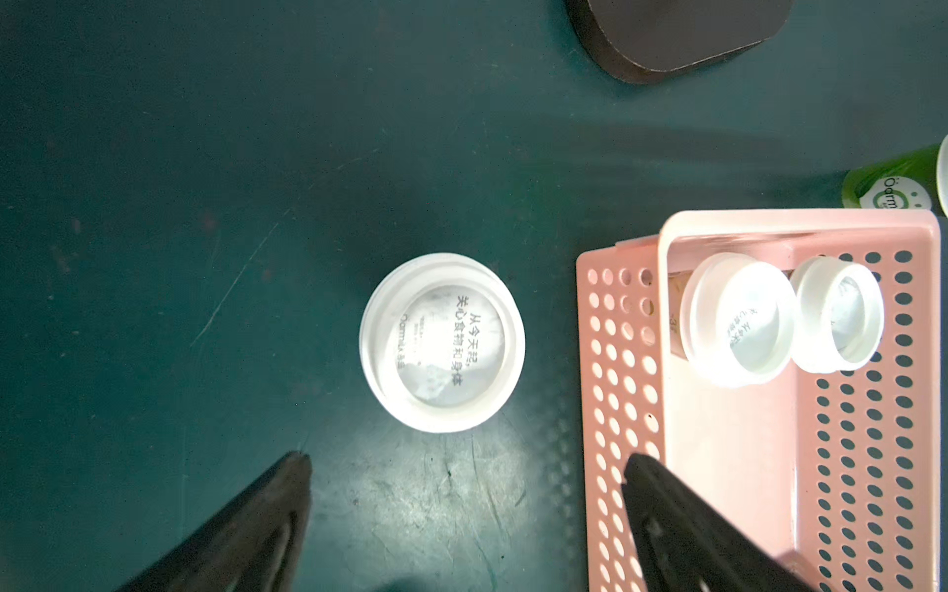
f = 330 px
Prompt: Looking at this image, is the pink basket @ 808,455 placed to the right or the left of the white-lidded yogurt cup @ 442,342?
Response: Right

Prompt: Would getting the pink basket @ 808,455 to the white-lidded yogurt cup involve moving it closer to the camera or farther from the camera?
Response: Closer

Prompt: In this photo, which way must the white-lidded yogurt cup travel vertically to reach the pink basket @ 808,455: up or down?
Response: Down

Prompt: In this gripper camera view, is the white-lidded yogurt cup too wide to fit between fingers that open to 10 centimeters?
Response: No

